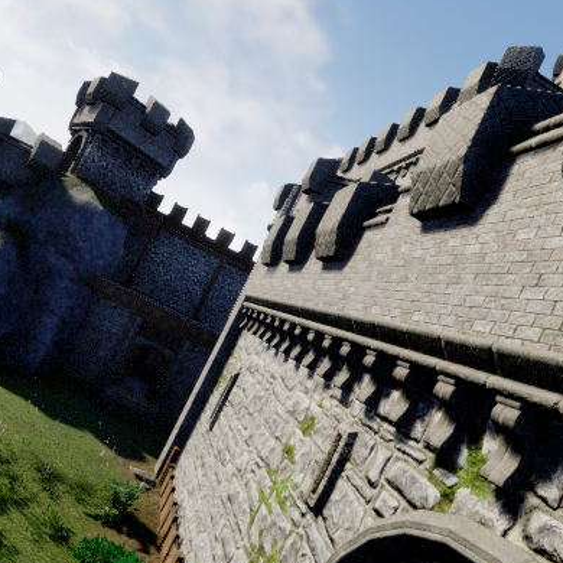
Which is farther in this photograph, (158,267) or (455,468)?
(158,267)

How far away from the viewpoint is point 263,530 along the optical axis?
9.04 metres

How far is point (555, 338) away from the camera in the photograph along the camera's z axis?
4715 millimetres

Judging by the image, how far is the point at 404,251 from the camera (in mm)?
8271

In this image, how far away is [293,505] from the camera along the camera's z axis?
843cm

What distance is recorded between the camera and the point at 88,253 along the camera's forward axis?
2487 centimetres

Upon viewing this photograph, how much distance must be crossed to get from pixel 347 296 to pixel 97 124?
2398 centimetres

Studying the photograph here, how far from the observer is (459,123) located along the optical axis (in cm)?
754

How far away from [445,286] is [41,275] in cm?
2224

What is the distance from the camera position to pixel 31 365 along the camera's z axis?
71.9ft

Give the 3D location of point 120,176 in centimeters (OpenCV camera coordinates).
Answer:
(-1067, -691, 2930)

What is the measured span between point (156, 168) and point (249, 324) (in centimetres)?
1695

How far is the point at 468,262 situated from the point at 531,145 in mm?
1673

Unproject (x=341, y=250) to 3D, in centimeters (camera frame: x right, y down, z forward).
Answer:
(129, -71, 1075)

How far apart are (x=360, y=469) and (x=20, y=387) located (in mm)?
18029

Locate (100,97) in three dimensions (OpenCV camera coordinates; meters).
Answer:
(-11.20, -11.33, 27.22)

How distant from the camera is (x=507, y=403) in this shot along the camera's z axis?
16.3 ft

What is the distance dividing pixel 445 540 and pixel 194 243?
29.6 m

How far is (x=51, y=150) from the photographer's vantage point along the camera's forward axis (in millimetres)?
25391

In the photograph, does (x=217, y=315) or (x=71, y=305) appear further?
(x=217, y=315)

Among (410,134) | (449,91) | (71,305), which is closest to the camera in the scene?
(71,305)

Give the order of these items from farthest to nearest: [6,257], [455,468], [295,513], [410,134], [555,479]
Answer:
[410,134]
[6,257]
[295,513]
[455,468]
[555,479]

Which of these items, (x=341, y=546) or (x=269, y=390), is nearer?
(x=341, y=546)
